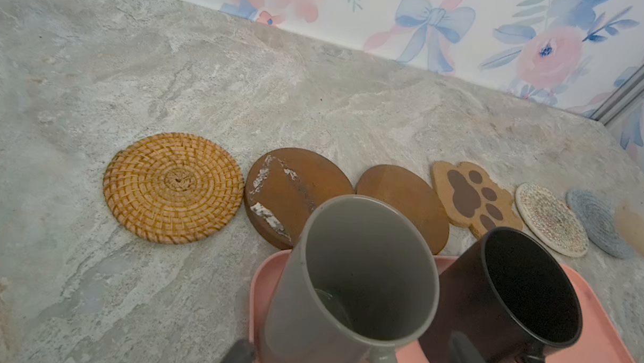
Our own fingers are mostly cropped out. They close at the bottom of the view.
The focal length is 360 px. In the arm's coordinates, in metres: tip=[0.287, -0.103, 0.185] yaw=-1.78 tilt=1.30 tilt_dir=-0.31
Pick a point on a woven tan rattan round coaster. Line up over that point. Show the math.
Woven tan rattan round coaster: pixel (174, 179)
Spot straight below the gripper: below the picture
Error right in the picture ≈ -0.089 m
Error up in the picture ≈ 0.173 m
Picture right, in the arm's axes = (cos(yaw), sin(yaw)) = (cos(-1.78), sin(-1.78)) = (-0.208, -0.978)
Picture up, in the arm's axes = (-sin(yaw), cos(yaw)) = (0.978, -0.208)
Move = error right × picture right + error up × picture up = -0.089 × (-0.208, -0.978) + 0.173 × (0.978, -0.208) = (0.188, 0.051) m
New position = tip + move = (0.287, -0.103) + (0.188, 0.051) = (0.475, -0.052) m
Length of the move = √(0.188² + 0.051²) = 0.195 m
Lined up before moving (within 0.02 m)? 0.195 ≥ 0.02, so no
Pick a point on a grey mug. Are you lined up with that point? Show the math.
Grey mug: pixel (354, 301)
Spot straight below the gripper: below the picture
Error right in the picture ≈ 0.066 m
Error up in the picture ≈ 0.092 m
Picture right, in the arm's axes = (cos(yaw), sin(yaw)) = (cos(-1.78), sin(-1.78)) = (-0.208, -0.978)
Picture up, in the arm's axes = (-sin(yaw), cos(yaw)) = (0.978, -0.208)
Move = error right × picture right + error up × picture up = 0.066 × (-0.208, -0.978) + 0.092 × (0.978, -0.208) = (0.076, -0.084) m
New position = tip + move = (0.287, -0.103) + (0.076, -0.084) = (0.363, -0.187) m
Length of the move = √(0.076² + (-0.084)²) = 0.113 m
Lined up (within 0.02 m)? 0.113 ≥ 0.02, so no
